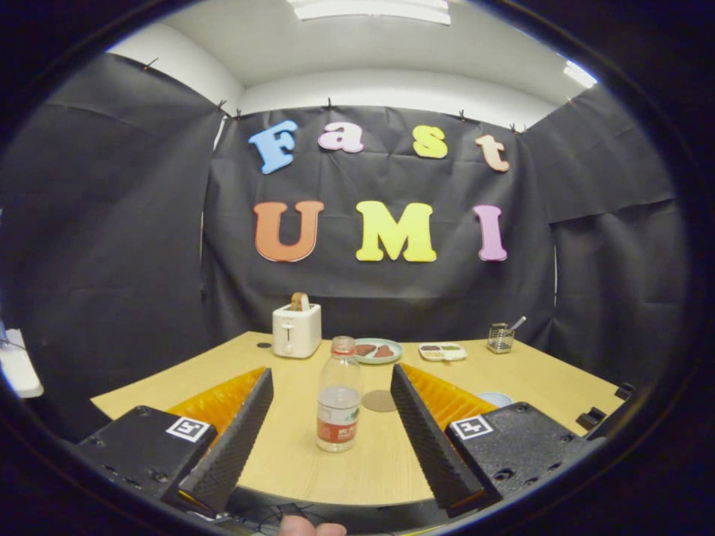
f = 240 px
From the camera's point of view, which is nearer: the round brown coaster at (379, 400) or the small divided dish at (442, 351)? The round brown coaster is closest.
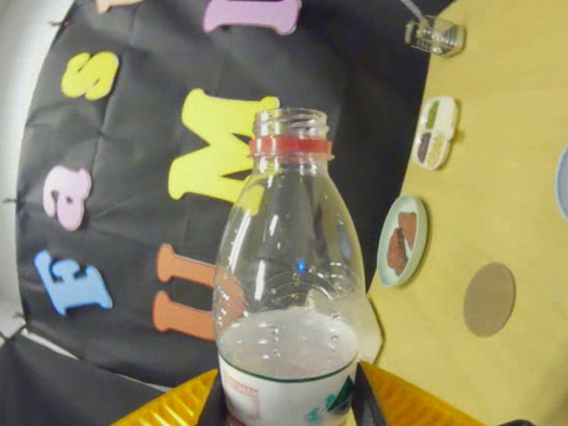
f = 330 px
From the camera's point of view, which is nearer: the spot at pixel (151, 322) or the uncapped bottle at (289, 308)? The uncapped bottle at (289, 308) is closest.
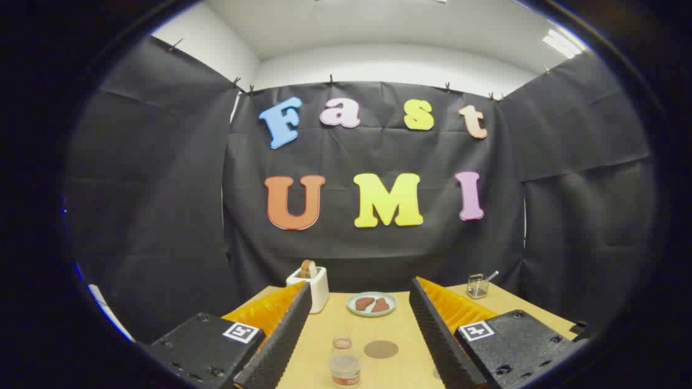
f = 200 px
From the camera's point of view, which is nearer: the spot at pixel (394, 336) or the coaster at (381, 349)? The coaster at (381, 349) is closest.
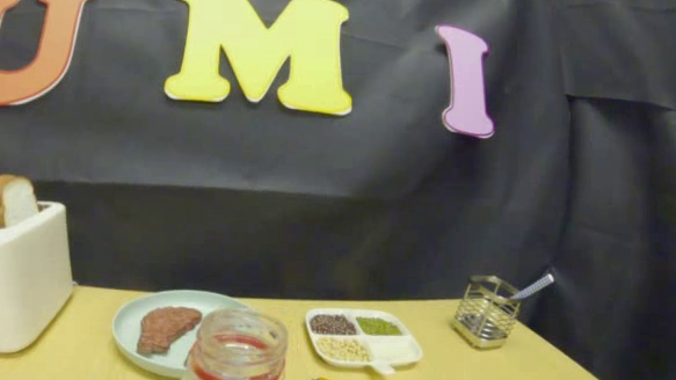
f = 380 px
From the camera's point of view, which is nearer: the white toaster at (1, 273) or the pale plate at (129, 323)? The white toaster is closest.
